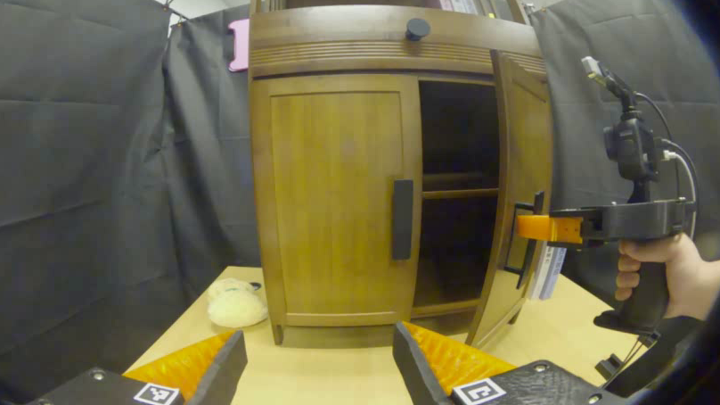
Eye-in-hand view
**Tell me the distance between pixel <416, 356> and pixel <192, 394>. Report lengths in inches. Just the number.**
3.9

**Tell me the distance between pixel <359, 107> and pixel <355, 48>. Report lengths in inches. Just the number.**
4.1

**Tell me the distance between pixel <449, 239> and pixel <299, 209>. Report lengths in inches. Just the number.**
23.0

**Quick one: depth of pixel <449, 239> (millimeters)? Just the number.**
858

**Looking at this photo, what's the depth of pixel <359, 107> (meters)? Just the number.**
0.395

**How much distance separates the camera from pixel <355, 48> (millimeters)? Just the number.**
367

